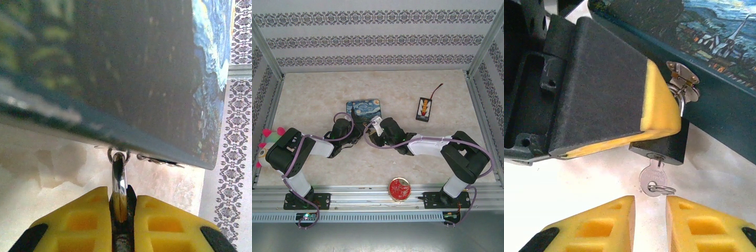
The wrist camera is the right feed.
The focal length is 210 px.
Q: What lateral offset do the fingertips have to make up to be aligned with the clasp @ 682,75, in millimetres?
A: 20mm right.
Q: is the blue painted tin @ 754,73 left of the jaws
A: No.
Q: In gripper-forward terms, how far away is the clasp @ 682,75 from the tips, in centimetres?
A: Approx. 5.9cm.
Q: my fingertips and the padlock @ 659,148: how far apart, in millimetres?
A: Approx. 34mm.
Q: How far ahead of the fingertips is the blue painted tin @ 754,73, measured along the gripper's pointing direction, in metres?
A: Approx. 0.037m.
